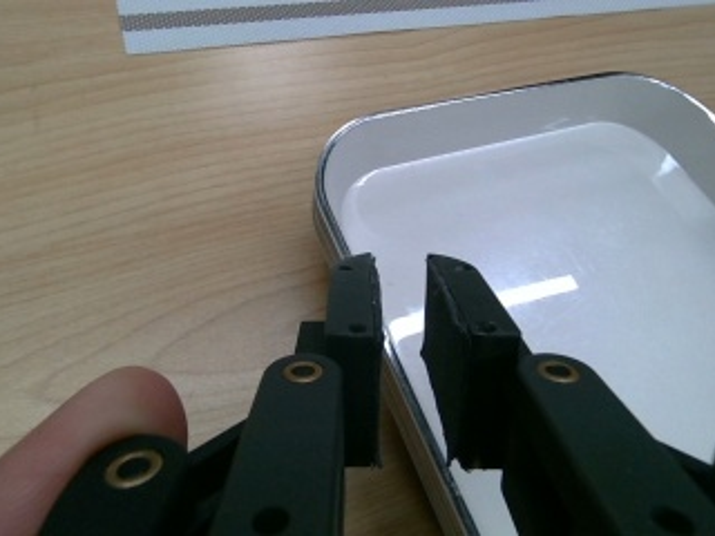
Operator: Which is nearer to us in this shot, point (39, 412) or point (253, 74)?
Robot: point (39, 412)
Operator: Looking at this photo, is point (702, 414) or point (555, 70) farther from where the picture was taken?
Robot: point (555, 70)
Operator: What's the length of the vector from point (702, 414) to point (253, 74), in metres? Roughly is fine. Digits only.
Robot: 0.19
